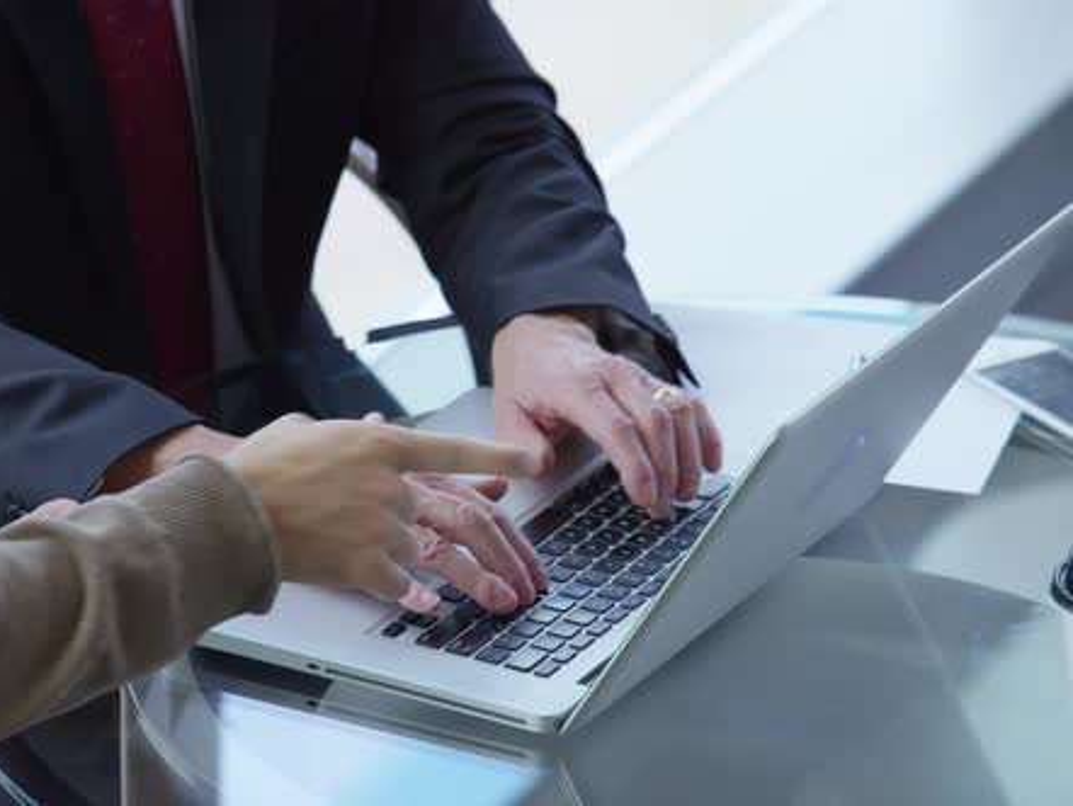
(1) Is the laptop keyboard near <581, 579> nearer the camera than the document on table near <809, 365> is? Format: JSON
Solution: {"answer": true}
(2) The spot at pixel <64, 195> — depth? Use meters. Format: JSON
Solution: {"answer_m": 2.12}
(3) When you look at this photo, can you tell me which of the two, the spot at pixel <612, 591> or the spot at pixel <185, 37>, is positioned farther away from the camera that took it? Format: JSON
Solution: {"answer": "spot at pixel <185, 37>"}
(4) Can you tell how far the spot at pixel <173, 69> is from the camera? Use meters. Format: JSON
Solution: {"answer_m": 2.13}
